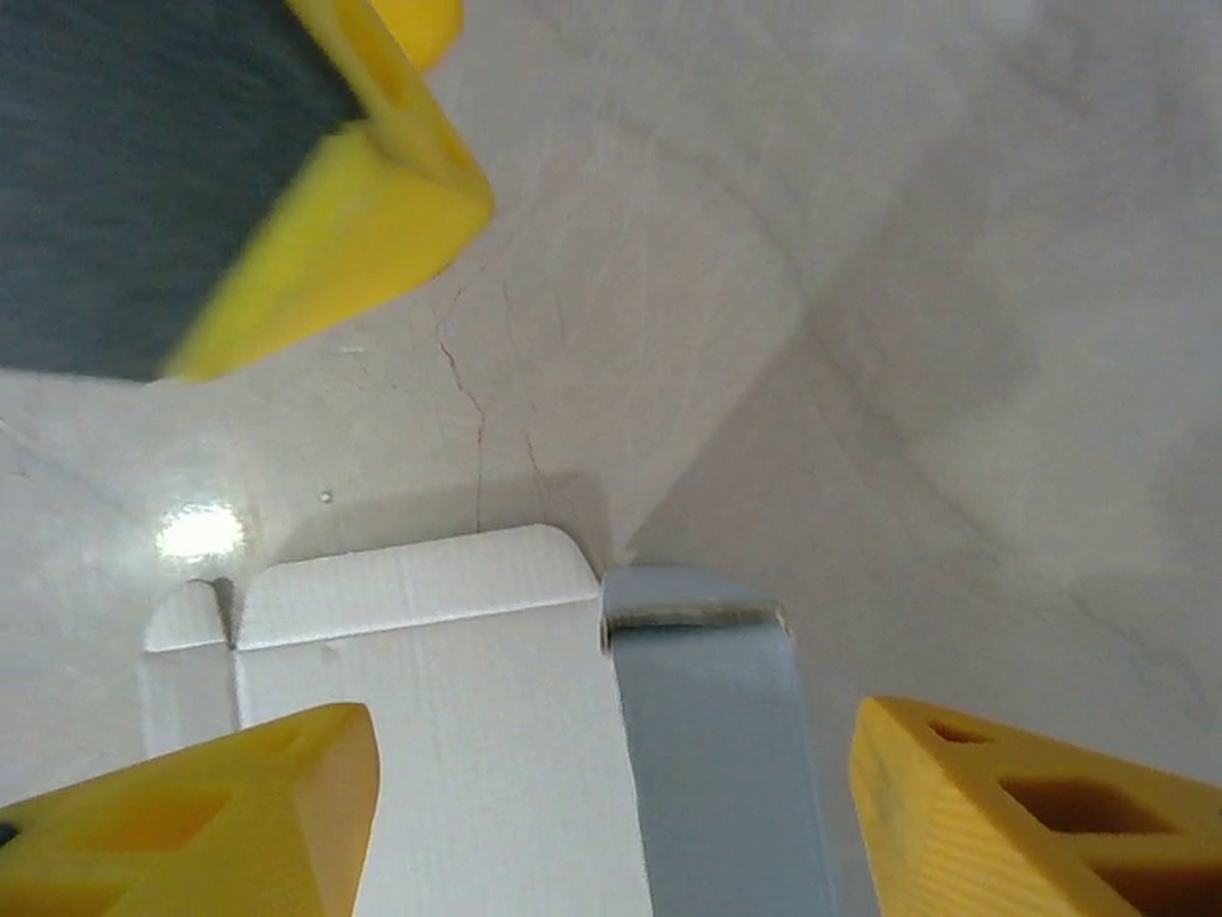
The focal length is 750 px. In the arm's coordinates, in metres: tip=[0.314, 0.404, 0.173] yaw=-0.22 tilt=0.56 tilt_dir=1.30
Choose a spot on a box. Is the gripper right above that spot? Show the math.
Box: pixel (592, 746)
Going straight down, the gripper lands at: (608, 694)
Gap right in the picture ≈ -0.003 m
Gap up in the picture ≈ -0.044 m
Picture right, in the arm's axes = (cos(yaw), sin(yaw)) = (cos(-0.22), sin(-0.22)) = (0.976, -0.218)
Picture up, in the arm's axes = (-sin(yaw), cos(yaw)) = (0.218, 0.976)
Move = gap right × picture right + gap up × picture up = -0.003 × (0.976, -0.218) + (-0.044) × (0.218, 0.976) = (-0.013, -0.042) m
New position = tip + move = (0.314, 0.404) + (-0.013, -0.042) = (0.301, 0.362) m
Distance to move = √((-0.013)² + (-0.042)²) = 0.044 m
Lined up (within 0.02 m)? 0.044 ≥ 0.02, so no
